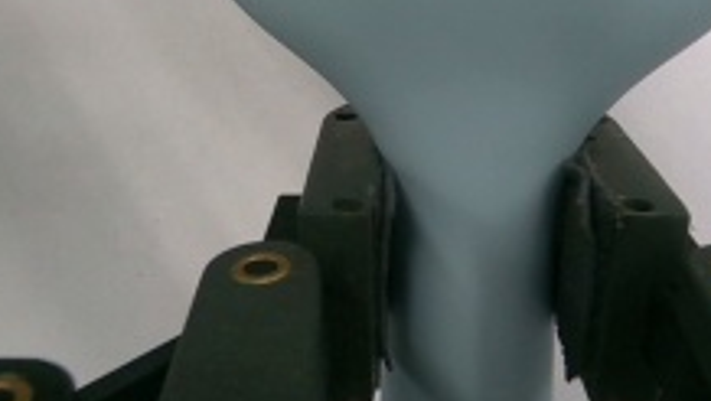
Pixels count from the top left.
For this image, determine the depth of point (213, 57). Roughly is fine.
0.21 m.
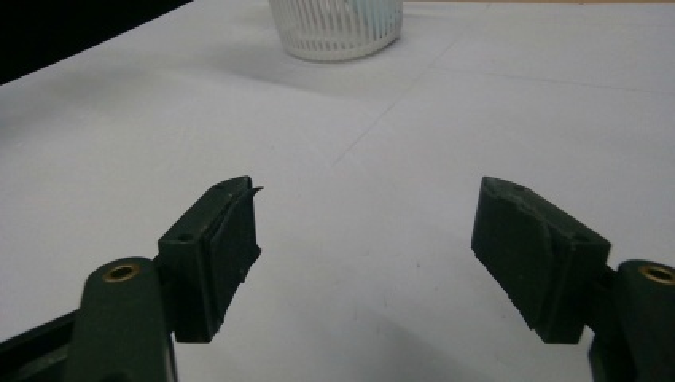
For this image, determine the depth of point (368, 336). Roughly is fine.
0.13 m.
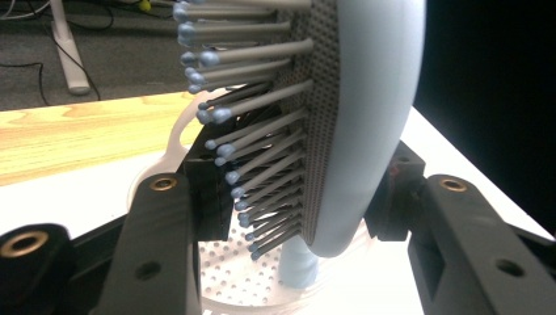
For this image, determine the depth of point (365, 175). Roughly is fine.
0.07 m.
